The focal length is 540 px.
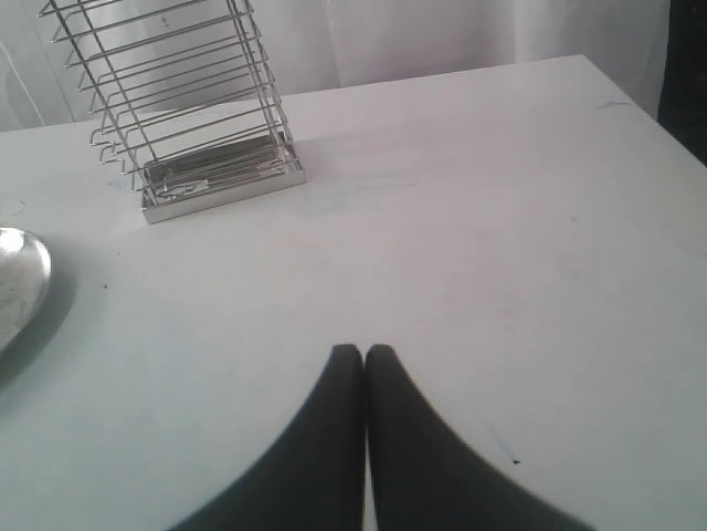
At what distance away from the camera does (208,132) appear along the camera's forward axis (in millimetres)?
671

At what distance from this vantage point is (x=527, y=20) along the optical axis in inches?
27.28

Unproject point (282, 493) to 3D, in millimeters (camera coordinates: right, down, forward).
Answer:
(-8, 29, 64)

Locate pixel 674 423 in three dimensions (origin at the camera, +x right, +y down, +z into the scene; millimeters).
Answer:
(168, 95, 286)

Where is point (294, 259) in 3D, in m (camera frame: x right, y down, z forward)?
(-0.047, 0.016, 0.440)

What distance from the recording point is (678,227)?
0.412 m

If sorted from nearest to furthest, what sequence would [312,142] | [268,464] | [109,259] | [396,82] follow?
[268,464] → [109,259] → [312,142] → [396,82]

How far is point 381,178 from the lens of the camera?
528 millimetres

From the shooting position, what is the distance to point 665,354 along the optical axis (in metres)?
0.321

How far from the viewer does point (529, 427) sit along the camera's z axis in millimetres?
293

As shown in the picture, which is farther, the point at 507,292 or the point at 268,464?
the point at 507,292

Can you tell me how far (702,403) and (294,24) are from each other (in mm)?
616

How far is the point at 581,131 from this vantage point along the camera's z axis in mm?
549

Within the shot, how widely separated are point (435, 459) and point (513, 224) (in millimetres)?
391

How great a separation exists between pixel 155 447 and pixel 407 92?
522 mm

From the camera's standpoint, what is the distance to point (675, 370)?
312 mm

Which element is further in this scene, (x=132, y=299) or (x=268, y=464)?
(x=132, y=299)

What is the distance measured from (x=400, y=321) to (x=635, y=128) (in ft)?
1.118

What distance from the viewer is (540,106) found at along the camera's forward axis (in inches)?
23.85

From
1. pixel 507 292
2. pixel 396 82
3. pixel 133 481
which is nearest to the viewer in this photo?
pixel 133 481

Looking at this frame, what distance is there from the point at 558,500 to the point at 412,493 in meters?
0.238

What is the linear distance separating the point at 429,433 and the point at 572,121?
55.9 centimetres

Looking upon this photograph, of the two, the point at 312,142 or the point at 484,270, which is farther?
the point at 312,142
